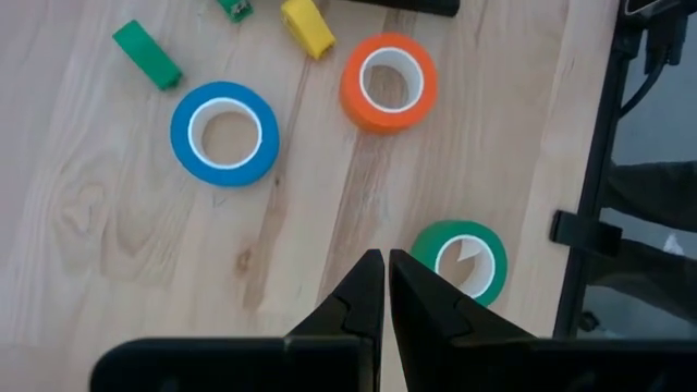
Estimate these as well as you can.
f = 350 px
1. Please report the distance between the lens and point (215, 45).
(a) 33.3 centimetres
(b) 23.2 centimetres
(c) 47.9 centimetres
(b)
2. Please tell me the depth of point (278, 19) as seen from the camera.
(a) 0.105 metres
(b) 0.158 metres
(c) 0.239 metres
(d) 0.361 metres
(c)
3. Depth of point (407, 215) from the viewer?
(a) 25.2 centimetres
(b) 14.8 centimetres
(a)
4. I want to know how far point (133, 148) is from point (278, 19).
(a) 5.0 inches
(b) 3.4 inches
(a)
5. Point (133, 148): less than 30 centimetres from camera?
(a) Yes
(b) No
(a)
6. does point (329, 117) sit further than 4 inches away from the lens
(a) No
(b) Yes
(b)
